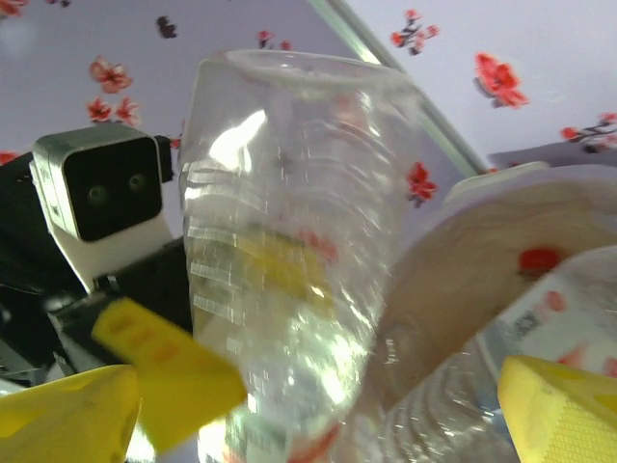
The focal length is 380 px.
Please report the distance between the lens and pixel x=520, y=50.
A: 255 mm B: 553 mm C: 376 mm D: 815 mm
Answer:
B
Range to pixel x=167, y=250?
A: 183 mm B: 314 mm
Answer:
A
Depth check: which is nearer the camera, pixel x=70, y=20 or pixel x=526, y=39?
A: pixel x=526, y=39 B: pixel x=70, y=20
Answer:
A
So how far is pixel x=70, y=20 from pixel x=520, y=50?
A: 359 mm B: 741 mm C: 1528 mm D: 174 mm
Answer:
B
